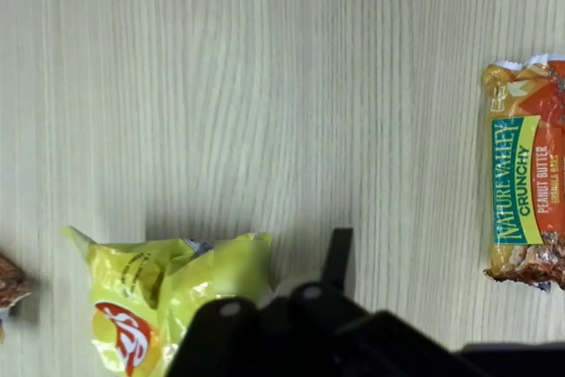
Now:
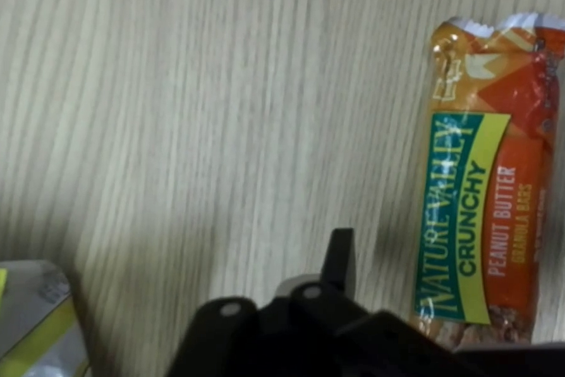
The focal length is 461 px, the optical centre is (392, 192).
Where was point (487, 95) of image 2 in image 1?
[524, 105]
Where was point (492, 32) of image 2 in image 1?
[521, 67]
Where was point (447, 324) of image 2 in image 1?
[516, 246]
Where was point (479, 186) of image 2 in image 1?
[526, 160]
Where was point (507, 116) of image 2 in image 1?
[538, 116]
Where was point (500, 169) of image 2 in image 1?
[538, 148]
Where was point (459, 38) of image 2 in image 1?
[501, 73]
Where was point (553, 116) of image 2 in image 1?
out of view
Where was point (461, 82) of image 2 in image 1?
[506, 99]
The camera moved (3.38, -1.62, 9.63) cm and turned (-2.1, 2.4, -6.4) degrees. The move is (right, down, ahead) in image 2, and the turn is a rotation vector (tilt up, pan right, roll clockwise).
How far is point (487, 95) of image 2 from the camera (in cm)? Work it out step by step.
Match in image 1: (524, 105)
Lens distortion: small
Corrected for the turn = (524, 105) rotated by (2.1, -2.4, 6.4) degrees = (514, 103)
Shift in x = 514 - 487 = 27 px
Pixels from centre = 514 - 392 = 122 px
Depth = (focal length * move right - pixels from centre * move ahead) / shift = (461 * 3.38 - 122 * 9.63) / 27 = (1558.18 - 1174.86) / 27 = 383.32 / 27 = 14.2 cm
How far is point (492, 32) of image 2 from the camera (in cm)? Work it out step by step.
Match in image 1: (521, 67)
Lens distortion: small
Corrected for the turn = (521, 67) rotated by (2.1, -2.4, 6.4) degrees = (516, 64)
Shift in y = 64 - 32 = 32 px
Pixels from centre = 64 - 192 = -128 px
Depth = (focal length * move down - pixels from centre * move ahead) / shift = (461 * (-1.62) - (-128) * 9.63) / 32 = (-746.82 - (-1232.64)) / 32 = 485.82 / 32 = 15.2 cm
